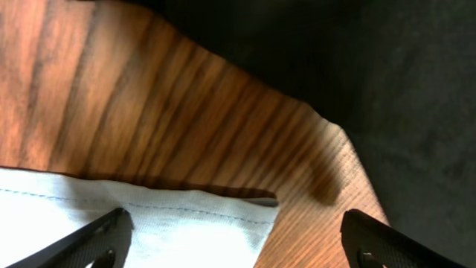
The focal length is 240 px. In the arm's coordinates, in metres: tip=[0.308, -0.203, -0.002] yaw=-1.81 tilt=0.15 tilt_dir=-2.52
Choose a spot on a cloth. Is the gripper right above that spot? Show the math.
Cloth: pixel (201, 229)
Going straight down, the gripper lands at: (234, 216)
Gap right in the picture ≈ -0.013 m
Gap up in the picture ≈ -0.008 m
Picture right, in the arm's axes = (cos(yaw), sin(yaw)) = (cos(-1.81), sin(-1.81)) = (-0.237, -0.972)
Picture up, in the arm's axes = (-sin(yaw), cos(yaw)) = (0.972, -0.237)
Move = gap right × picture right + gap up × picture up = -0.013 × (-0.237, -0.972) + (-0.008) × (0.972, -0.237) = (-0.005, 0.015) m
Target = tip + move = (0.308, -0.203) + (-0.005, 0.015) = (0.303, -0.188) m
Distance to move = √((-0.005)² + 0.015²) = 0.016 m
Lined up (within 0.02 m)? 0.016 < 0.02, so yes
